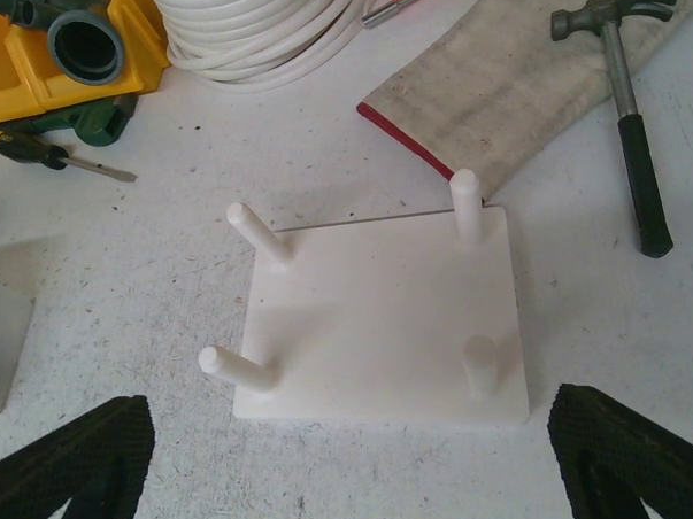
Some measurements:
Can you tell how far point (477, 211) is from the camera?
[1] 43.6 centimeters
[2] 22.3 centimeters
2

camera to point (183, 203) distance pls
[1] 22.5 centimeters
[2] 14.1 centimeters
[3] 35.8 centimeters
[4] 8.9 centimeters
3

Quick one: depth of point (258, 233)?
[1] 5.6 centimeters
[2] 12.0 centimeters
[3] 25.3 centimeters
3

